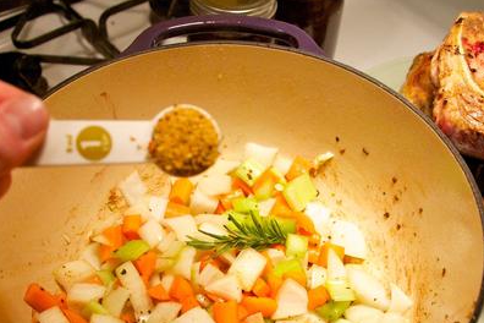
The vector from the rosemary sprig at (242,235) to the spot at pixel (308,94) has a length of 101 millimeters.
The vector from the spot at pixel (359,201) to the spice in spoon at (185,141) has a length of 186 millimeters.
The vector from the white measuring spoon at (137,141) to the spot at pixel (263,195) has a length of 168 millimeters.
